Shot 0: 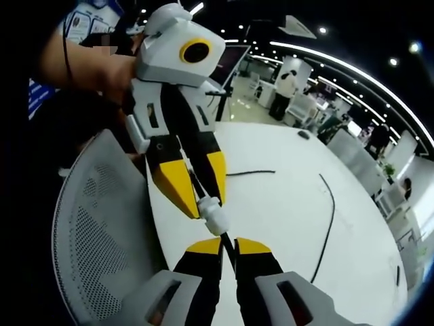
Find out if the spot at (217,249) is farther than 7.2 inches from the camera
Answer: No
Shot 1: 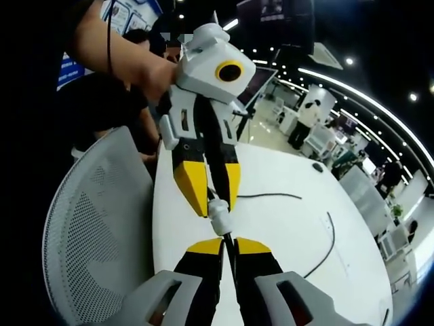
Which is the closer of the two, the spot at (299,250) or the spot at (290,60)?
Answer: The spot at (299,250)
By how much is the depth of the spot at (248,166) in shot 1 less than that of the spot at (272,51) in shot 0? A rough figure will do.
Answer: 150 inches
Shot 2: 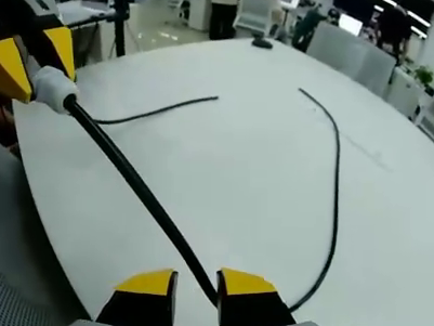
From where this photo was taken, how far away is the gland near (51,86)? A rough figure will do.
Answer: 4 inches
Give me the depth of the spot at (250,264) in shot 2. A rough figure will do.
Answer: 9 inches
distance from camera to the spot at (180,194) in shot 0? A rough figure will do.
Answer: 4 inches
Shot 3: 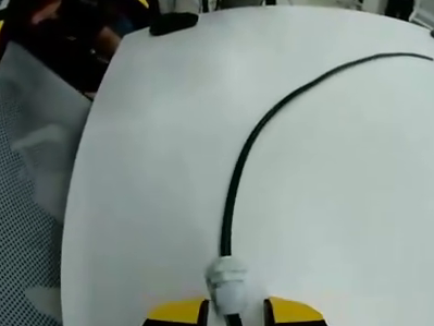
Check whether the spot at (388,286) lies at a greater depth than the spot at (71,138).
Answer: No
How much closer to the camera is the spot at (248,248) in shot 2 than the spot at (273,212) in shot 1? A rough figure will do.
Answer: 6 inches
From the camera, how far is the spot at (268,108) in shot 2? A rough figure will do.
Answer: 20 inches
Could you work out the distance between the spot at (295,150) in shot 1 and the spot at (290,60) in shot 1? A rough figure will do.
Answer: 148 inches
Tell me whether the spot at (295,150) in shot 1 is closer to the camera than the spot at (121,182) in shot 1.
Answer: No
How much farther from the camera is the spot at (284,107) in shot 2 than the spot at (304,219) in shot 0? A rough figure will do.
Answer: 6 inches
